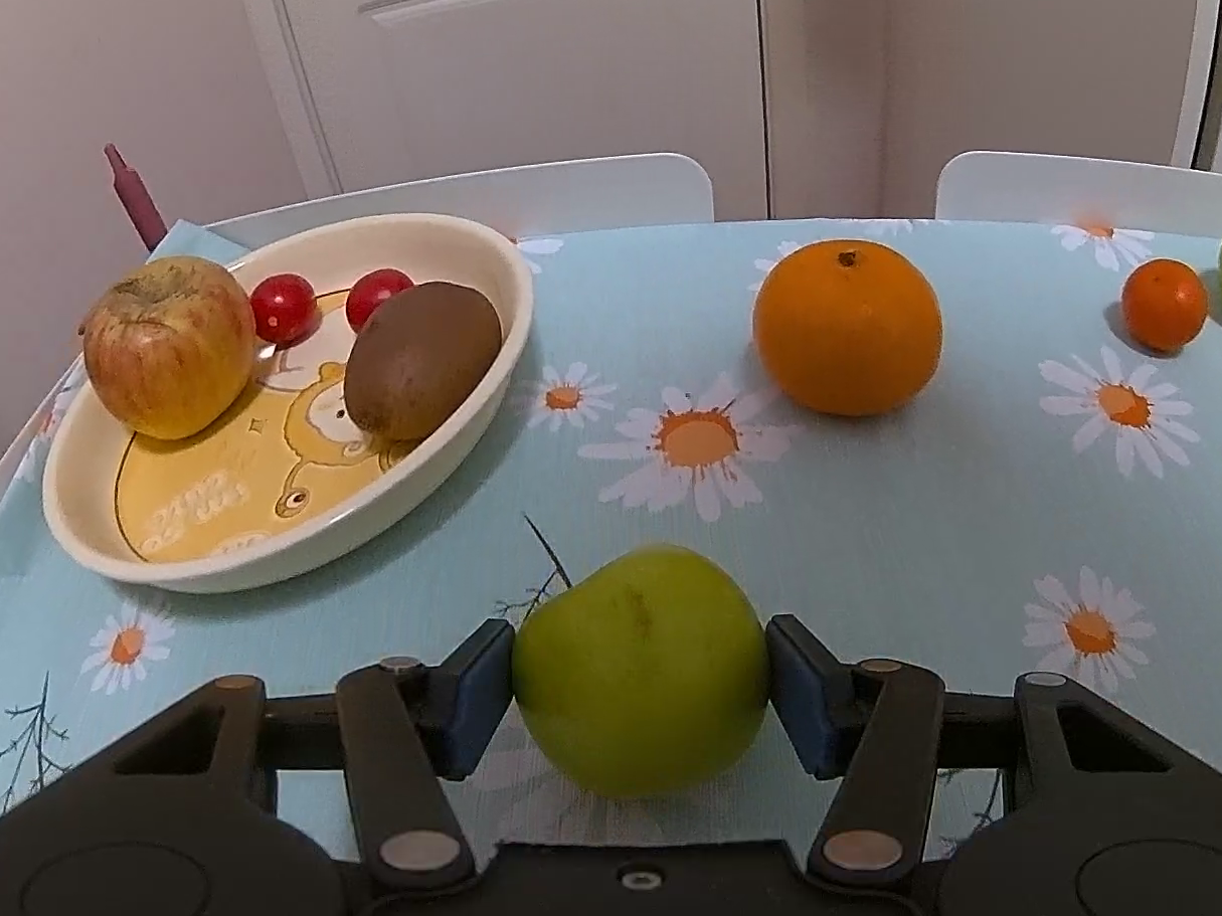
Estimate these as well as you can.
Suppose a haze effect is added that grows stronger toward the bottom of the picture; which of the green apple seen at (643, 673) or the kiwi looks hazier?
Answer: the green apple
Dragging the mouse pointer from the kiwi to the green apple in this image, which way would it move, left or right?
Answer: right
If the green apple were nudged slightly to the right from the camera's view, would the green apple and the kiwi end up further apart or closer together?
Answer: further apart
If the picture loses rows of pixels from its bottom, does the kiwi outlast the green apple?
Answer: yes
